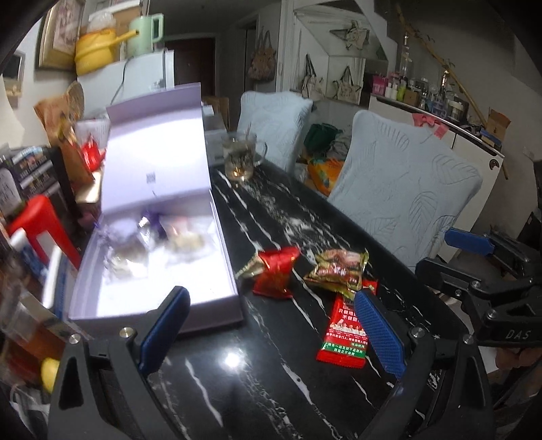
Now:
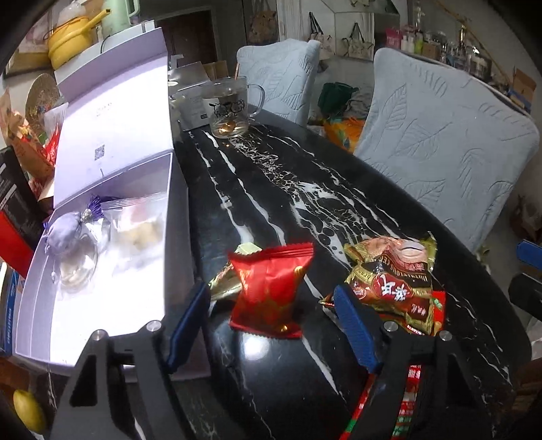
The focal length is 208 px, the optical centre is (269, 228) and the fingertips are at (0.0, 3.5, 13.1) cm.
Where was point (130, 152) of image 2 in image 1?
[178, 183]
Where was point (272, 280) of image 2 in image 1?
[281, 263]
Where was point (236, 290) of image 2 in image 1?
[258, 272]
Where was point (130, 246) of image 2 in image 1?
[179, 248]
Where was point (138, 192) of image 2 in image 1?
[182, 213]
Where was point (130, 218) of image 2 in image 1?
[186, 229]
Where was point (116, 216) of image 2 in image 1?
[174, 226]
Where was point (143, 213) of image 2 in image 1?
[191, 227]
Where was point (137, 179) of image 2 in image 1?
[182, 204]
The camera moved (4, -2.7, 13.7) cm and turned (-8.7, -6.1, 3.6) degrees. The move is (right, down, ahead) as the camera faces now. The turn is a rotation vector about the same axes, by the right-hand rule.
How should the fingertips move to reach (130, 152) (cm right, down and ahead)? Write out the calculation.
Match in image 1: (178, 183)
Lens distortion: too large to triangulate
Estimated depth ~ 20.4 cm
Right of the camera ~ -17.4 cm
Down from the camera ~ -9.5 cm
Offset = (right, down, depth) - fingertips = (-17.4, -9.5, 20.4) - (0.0, 3.5, 13.1) = (-17.4, -13.0, 7.3) cm
Between the fingers? no
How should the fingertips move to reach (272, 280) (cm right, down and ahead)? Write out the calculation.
Match in image 1: (281, 263)
Lens distortion: small
Without the rotation = (281, 263) rotated by (8.7, 6.1, -3.6) degrees = (304, 230)
Shift in y = 230 - 280 = -50 px
Pixels from centre = 230 - 228 = 2 px
Depth = (focal length * move down - pixels from centre * move ahead) / shift = (208 * (-2.7) - 2 * 13.7) / (-50) = (-561.6 - 27.4) / (-50) = -589 / (-50) = 11.8 cm
Right of the camera = (x - centre x) * depth / focal length = (272 - 269) * 11.8 / 208 = 0.2 cm
Down from the camera = (y - centre y) * depth / focal length = (280 - 228) * 11.8 / 208 = 3.0 cm
Offset = (right, down, depth) - fingertips = (0.2, 3.0, 11.8) - (0.0, 3.5, 13.1) = (0.2, -0.5, -1.3) cm
Between the fingers? yes
